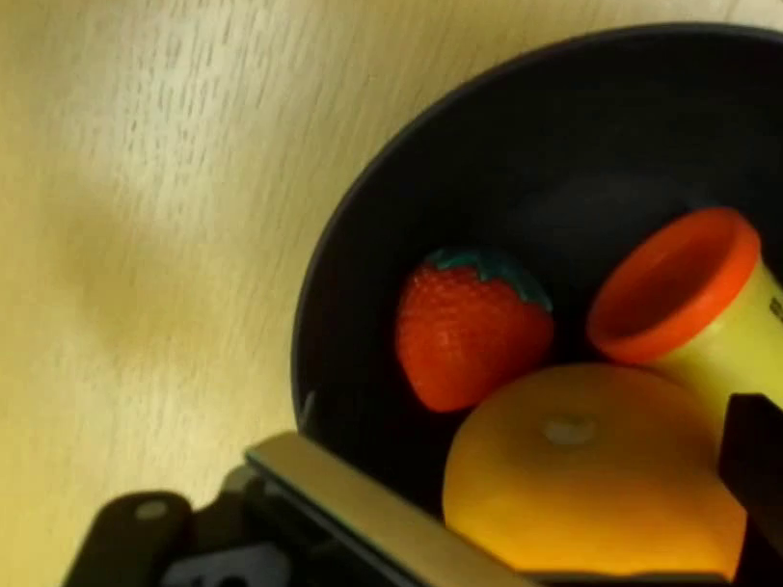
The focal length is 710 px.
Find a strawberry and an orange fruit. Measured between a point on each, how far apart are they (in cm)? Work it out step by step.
Strawberry: at (473, 326), depth ≈ 19.4 cm
Orange fruit: at (585, 493), depth ≈ 15.6 cm
Difference across the image ≈ 4.2 cm
Depth difference = 19.4 - 15.6 = 3.8 cm
Distance = sqrt(difference across the image^2 + depth difference^2) = sqrt(4.2^2 + 3.8^2) = 5.7 cm
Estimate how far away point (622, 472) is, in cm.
15.7
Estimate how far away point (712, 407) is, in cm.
18.1
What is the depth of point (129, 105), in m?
0.231
